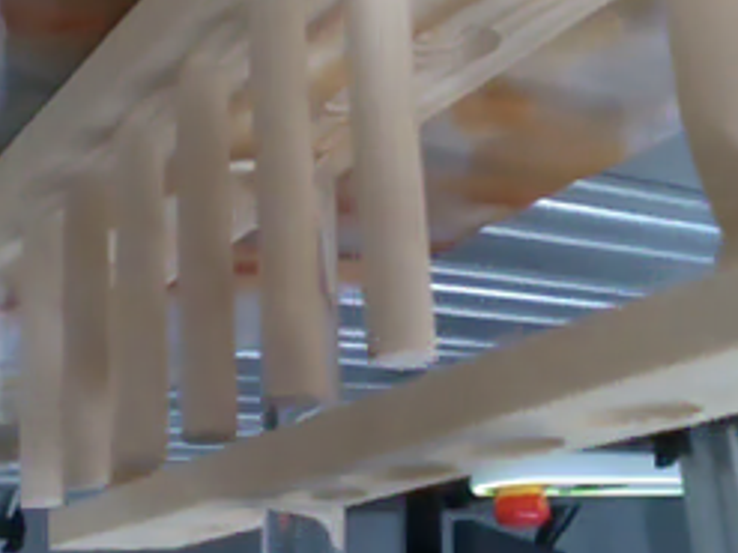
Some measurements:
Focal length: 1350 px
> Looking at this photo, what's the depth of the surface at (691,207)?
0.387 metres
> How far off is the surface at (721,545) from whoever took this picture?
0.523 metres
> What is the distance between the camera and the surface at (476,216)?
0.371 metres
